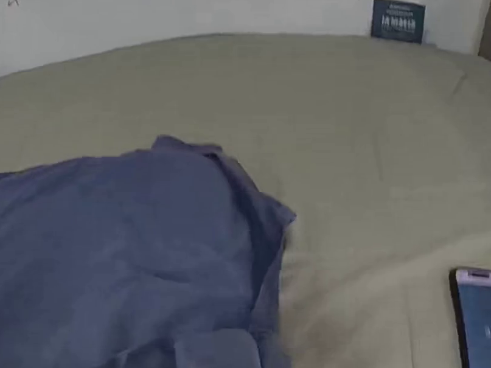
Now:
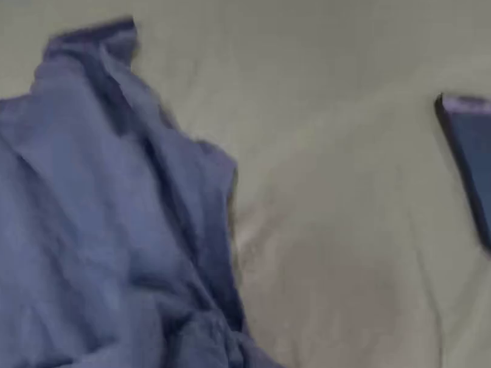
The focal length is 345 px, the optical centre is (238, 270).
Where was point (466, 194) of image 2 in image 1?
[459, 351]
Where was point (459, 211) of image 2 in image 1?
[451, 364]
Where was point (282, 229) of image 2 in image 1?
[320, 364]
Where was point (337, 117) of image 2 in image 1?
[373, 279]
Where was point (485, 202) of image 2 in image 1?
[473, 359]
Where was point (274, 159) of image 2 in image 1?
[321, 308]
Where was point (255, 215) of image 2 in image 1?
[302, 350]
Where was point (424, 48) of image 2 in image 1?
[450, 219]
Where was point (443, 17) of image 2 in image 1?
[471, 186]
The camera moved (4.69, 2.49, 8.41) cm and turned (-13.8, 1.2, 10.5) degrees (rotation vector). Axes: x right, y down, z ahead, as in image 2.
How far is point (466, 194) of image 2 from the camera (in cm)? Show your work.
Match in image 1: (459, 351)
Lens distortion: too large to triangulate
Depth ≈ 22.2 cm
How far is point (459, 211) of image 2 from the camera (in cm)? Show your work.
Match in image 1: (451, 364)
Lens distortion: too large to triangulate
Depth ≈ 21.8 cm
